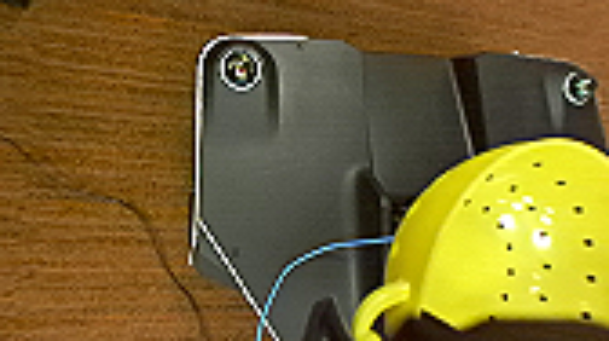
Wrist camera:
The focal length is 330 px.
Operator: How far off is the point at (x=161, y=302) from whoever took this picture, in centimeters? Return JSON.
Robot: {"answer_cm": 56.5}
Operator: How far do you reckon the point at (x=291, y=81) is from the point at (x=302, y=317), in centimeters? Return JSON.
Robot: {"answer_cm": 30.9}
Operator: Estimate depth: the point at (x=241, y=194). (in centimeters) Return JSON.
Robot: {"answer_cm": 42.0}
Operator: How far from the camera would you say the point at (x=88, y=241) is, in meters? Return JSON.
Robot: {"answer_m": 0.559}
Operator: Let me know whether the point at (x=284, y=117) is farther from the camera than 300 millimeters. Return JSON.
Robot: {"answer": true}
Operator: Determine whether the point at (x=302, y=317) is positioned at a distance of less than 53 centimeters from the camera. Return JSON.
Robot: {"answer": true}
